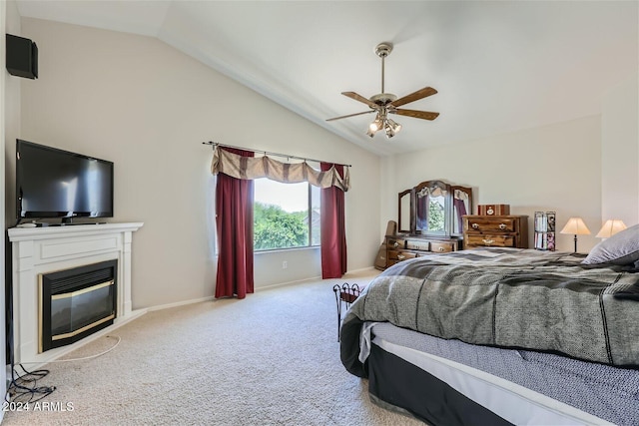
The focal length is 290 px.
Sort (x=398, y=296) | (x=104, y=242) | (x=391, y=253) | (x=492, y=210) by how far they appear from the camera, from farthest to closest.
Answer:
(x=391, y=253)
(x=492, y=210)
(x=104, y=242)
(x=398, y=296)

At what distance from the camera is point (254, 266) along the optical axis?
14.0 feet

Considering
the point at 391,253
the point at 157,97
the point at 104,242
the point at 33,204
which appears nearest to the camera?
the point at 33,204

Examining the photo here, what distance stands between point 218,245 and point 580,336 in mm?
3629

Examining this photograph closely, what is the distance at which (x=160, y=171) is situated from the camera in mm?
3490

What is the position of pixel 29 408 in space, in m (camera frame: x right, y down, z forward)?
(-1.74, 1.17, 1.72)

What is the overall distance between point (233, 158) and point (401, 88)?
2.37 meters

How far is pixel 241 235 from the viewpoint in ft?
13.0

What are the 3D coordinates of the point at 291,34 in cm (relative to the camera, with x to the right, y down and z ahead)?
(-30, -190, 305)

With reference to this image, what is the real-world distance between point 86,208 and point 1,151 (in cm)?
122

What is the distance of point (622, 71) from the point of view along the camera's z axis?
2904 millimetres

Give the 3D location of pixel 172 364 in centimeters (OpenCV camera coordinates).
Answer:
(-113, 117, 220)

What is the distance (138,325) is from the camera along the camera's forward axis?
9.71 feet

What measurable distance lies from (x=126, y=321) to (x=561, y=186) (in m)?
5.49

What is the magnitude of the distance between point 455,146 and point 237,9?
12.5ft

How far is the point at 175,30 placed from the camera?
3287mm

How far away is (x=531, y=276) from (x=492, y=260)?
0.68 metres

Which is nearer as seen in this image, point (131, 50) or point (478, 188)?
point (131, 50)

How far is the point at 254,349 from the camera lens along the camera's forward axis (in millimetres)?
2436

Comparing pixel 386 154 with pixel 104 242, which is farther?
pixel 386 154

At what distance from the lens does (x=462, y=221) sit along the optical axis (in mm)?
4641

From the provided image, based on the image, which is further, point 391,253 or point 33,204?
point 391,253

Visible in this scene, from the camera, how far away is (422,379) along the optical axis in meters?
1.55
